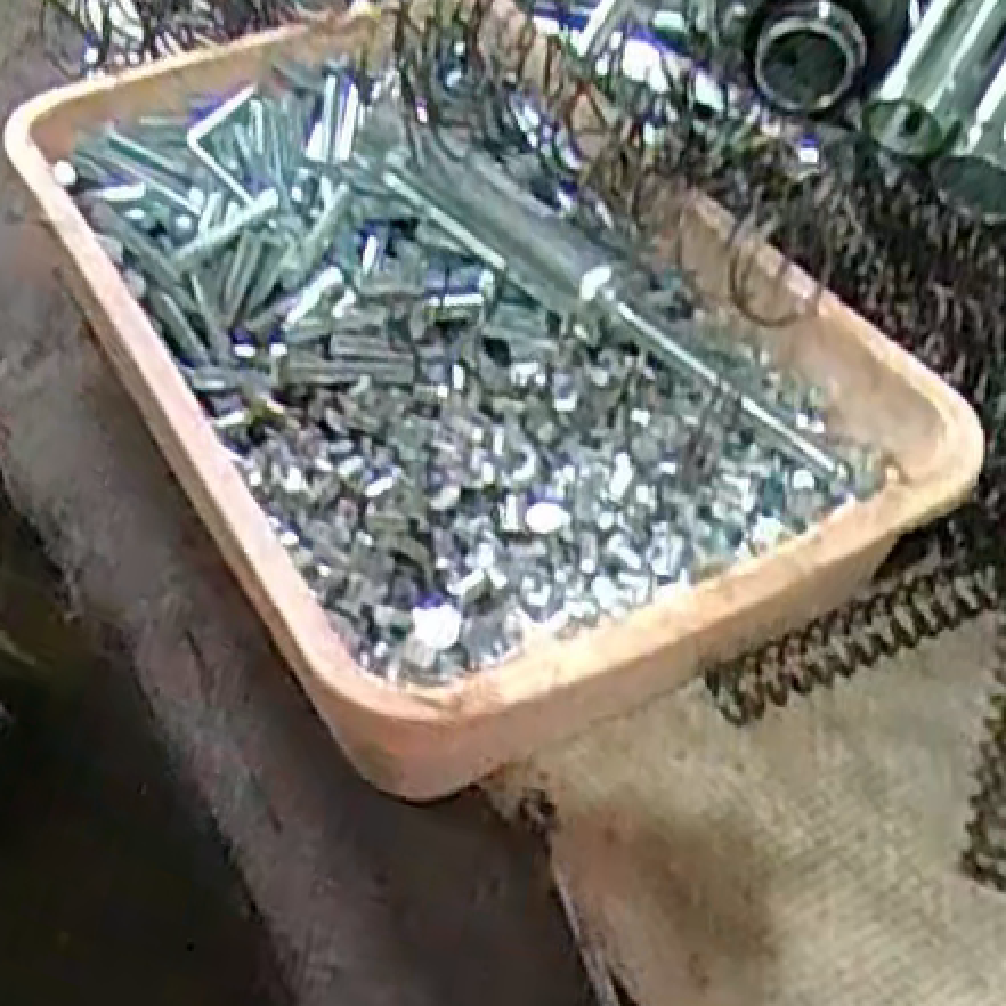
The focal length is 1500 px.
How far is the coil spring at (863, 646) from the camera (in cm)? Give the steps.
Opposite edges: (713, 703), (988, 569)
Real span ≈ 6.1 cm
Apparent span = √((988 − 713)² + (703 − 569)²) = 306 px
Depth = focal length × real span / apparent span = 1500 × 6.1 / 306 = 29.9 cm
